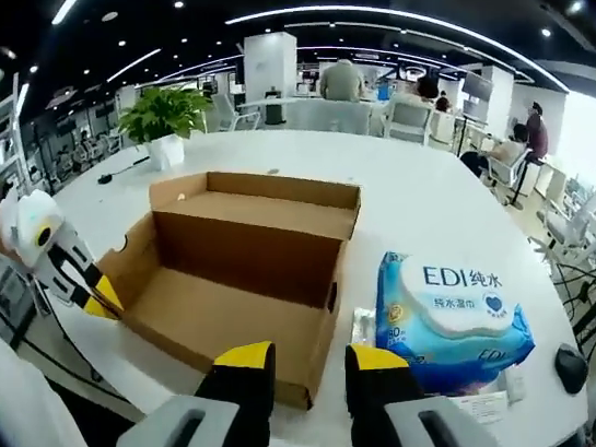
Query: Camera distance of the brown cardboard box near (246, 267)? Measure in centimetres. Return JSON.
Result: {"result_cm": 29.5}
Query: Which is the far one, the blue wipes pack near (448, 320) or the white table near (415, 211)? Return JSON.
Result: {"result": "white table"}
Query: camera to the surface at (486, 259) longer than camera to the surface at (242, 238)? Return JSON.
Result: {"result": true}
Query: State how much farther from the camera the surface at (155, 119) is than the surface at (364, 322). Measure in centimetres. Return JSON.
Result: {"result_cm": 36.0}
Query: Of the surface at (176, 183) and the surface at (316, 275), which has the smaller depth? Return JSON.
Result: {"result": "surface at (316, 275)"}
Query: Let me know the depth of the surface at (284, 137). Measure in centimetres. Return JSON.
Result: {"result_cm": 102.5}
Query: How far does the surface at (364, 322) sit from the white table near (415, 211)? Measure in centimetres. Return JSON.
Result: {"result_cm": 30.9}
